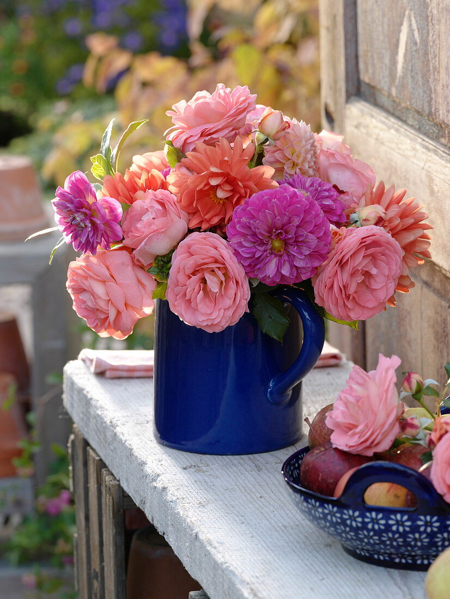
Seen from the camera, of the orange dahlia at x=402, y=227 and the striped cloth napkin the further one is the striped cloth napkin.
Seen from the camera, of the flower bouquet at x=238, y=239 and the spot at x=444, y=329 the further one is the spot at x=444, y=329.
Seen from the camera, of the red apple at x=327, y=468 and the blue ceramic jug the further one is the blue ceramic jug.
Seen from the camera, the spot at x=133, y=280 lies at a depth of 1.18 m.
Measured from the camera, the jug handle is 1.21 m away.
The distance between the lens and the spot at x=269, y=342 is 1.25 m.
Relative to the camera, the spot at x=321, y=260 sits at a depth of 1.16 m.
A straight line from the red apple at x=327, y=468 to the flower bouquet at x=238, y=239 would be 0.22 m long.
